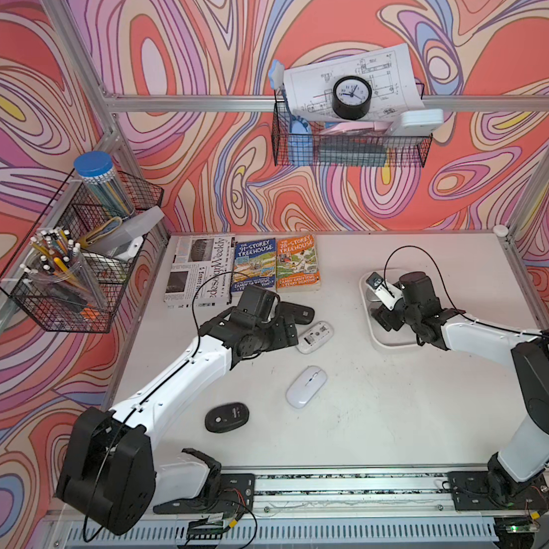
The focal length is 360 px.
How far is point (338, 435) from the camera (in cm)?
83.1
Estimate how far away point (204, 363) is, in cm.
53.4
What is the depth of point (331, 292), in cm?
107.7
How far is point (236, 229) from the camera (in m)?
1.243
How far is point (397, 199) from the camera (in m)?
1.174
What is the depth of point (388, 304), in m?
0.846
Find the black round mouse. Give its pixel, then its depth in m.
(226, 417), 0.822 m
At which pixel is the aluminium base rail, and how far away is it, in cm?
(294, 507), 73.7 cm
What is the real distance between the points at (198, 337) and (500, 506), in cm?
67.4
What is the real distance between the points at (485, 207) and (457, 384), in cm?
61.0
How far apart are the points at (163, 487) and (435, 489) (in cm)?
55.0
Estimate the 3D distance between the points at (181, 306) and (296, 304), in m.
0.329
